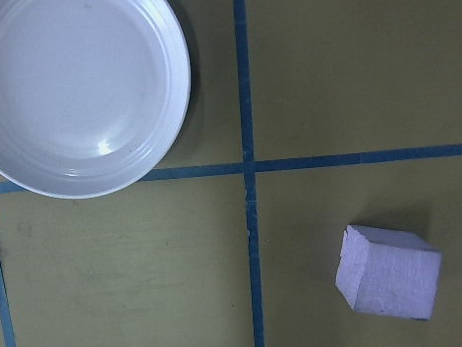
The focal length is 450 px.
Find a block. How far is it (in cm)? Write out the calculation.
Pixel: (388, 271)
Edges: (339, 265), (436, 280)
Apparent size = √((436 - 339)² + (280 - 265)²) = 98 px
Actual size ≈ 7.8 cm
Distance = focal length · actual size / apparent size = 450 · 7.8 / 98 = 35.8 cm
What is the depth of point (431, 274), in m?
0.355
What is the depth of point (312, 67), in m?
0.383
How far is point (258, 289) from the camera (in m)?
0.423
